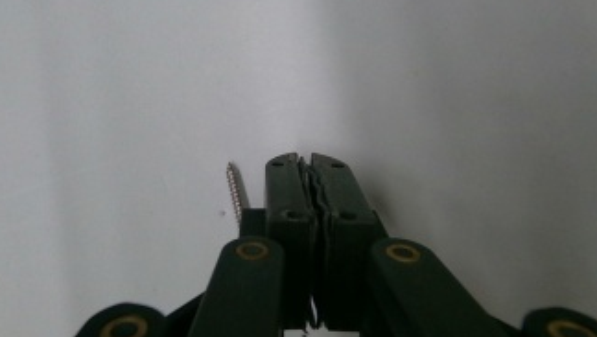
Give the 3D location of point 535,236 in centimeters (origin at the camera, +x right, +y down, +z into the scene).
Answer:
(6.1, 1.8, 11.0)

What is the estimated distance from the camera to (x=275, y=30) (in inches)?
4.85

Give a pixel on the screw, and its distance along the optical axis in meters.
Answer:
[238,188], 0.119 meters

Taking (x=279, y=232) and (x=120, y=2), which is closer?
(x=279, y=232)

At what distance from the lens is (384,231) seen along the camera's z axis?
79 millimetres

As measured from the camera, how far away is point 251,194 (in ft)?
0.39

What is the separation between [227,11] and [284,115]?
0.04 meters

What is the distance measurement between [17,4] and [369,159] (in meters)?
0.14

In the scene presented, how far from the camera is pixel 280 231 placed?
0.07 metres

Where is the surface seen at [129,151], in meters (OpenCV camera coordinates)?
(-0.054, -0.005, 0.124)

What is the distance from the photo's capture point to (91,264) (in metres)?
0.12

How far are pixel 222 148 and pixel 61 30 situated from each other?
0.07 meters

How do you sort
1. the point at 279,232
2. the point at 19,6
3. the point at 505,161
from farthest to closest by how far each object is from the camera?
the point at 19,6 > the point at 505,161 > the point at 279,232

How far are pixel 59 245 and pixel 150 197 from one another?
34mm

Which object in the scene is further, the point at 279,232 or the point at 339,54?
the point at 339,54

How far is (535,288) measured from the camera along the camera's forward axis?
0.11m

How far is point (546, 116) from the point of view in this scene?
0.11 metres

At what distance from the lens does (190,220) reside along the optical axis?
0.12 meters
